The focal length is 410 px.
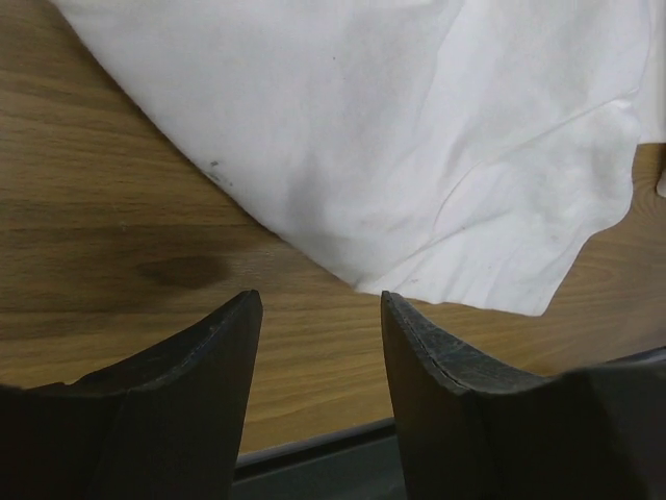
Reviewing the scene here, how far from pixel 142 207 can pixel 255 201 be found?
37 millimetres

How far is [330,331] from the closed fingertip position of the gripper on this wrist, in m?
0.058

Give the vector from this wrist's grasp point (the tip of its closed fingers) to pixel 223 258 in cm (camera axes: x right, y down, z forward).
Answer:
(-3.7, -1.5, 0.5)

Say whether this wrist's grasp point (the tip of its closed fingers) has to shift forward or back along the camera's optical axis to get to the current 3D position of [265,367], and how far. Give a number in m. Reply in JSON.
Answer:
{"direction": "forward", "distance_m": 0.043}

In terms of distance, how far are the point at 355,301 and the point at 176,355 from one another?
12.3cm

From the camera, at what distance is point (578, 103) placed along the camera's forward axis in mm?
178

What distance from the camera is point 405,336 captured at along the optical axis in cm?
9.9

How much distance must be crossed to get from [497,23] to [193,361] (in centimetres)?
17.2

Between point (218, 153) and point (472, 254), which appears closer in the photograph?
point (218, 153)

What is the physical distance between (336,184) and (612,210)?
211 mm

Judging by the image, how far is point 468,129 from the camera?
0.599 ft

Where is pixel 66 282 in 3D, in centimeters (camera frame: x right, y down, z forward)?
(-8.7, 0.9, 12.9)

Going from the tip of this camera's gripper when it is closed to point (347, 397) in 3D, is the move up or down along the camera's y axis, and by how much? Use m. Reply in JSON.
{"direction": "down", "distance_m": 0.066}

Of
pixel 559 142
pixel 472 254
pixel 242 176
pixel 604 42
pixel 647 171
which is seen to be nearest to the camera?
pixel 242 176

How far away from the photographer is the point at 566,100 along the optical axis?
17.8 centimetres

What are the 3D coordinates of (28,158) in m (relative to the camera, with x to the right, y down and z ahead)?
(-0.084, -0.026, 0.110)

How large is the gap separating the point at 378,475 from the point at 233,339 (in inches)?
9.67

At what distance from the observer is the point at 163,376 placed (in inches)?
2.95

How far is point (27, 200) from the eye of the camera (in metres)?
0.114

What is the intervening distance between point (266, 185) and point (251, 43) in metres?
0.044

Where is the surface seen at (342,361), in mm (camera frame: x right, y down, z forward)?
(4, 57, 220)

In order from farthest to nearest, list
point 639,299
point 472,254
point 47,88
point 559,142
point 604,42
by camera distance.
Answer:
point 639,299
point 472,254
point 559,142
point 604,42
point 47,88

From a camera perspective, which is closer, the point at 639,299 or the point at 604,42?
the point at 604,42

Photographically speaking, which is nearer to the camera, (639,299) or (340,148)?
(340,148)

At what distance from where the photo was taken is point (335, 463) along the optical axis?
0.863ft

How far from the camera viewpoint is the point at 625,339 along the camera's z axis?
18.55 inches

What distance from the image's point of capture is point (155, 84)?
4.23 inches
